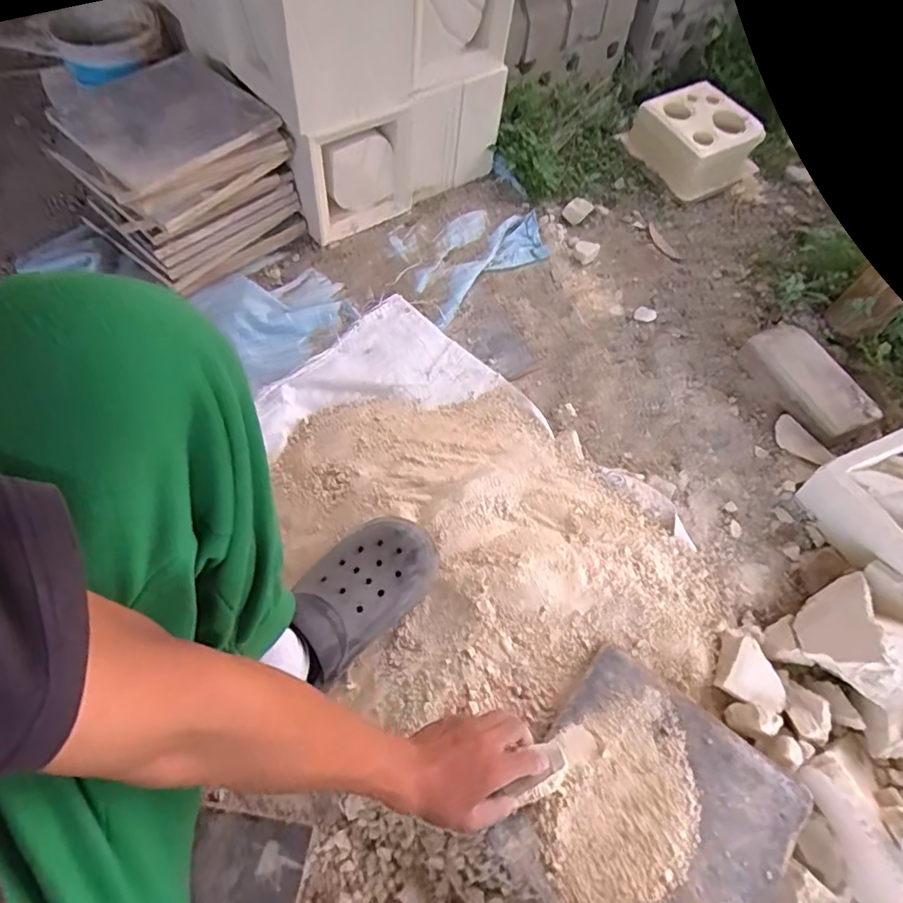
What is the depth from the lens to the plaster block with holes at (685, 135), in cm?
123.5
